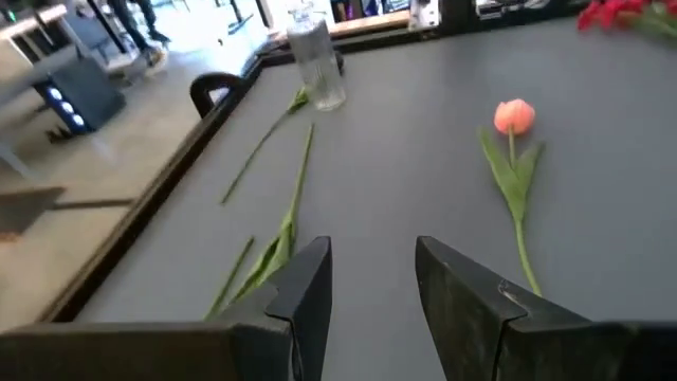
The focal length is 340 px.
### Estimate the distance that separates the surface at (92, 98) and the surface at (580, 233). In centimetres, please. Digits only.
353.6

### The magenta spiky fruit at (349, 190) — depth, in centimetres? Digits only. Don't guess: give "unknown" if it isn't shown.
unknown

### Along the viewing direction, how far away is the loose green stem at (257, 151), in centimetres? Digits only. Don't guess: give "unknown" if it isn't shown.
44.9

